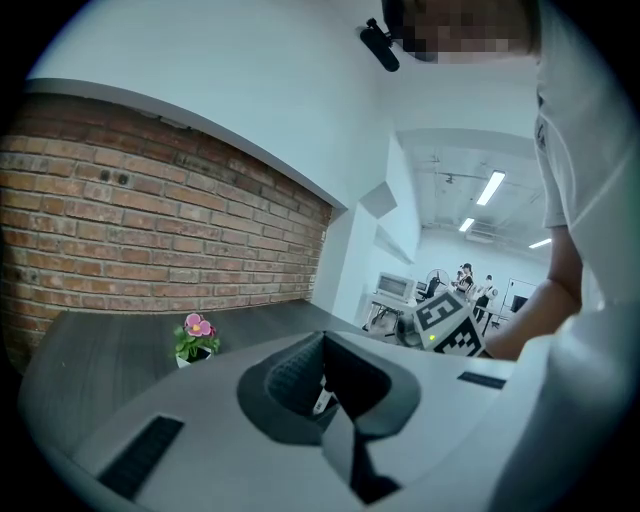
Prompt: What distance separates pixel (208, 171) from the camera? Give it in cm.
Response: I'd estimate 44.1 centimetres.

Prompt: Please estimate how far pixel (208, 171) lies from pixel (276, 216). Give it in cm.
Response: It comes to 36.3 centimetres.

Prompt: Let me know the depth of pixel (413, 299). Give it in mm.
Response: I'd estimate 1667 millimetres.

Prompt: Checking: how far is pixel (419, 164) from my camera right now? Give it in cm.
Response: Estimated at 222.8 centimetres.

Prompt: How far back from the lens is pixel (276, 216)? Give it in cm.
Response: Roughly 72.3 centimetres from the viewpoint.

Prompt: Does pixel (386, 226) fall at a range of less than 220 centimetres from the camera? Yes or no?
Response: yes

